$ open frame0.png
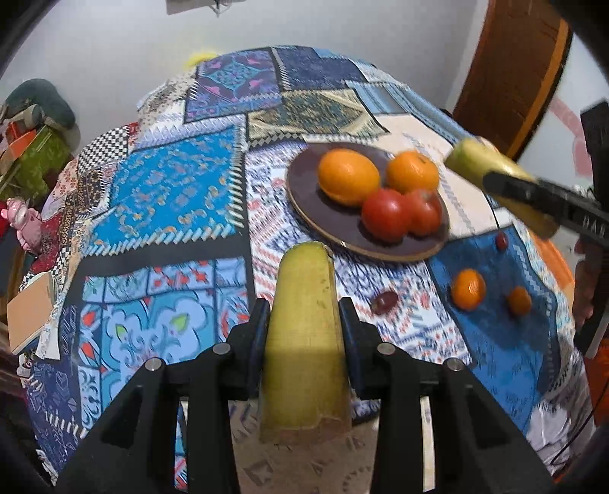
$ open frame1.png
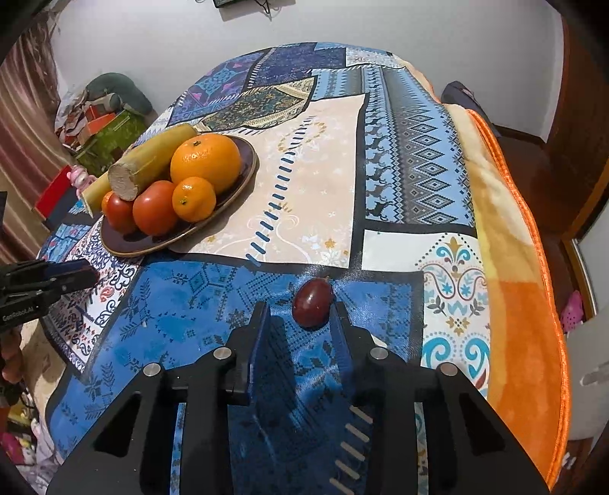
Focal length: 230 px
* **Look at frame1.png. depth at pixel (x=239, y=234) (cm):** 17
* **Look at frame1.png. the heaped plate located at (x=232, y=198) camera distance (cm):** 18
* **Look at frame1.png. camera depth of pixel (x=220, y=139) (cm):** 18
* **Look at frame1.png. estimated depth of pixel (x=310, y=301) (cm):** 12
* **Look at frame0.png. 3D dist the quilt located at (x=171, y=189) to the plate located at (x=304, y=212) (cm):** 17
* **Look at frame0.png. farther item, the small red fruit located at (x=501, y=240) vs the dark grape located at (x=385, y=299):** small red fruit
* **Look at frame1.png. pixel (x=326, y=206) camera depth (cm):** 16
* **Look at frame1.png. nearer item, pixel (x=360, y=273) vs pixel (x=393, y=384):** pixel (x=393, y=384)
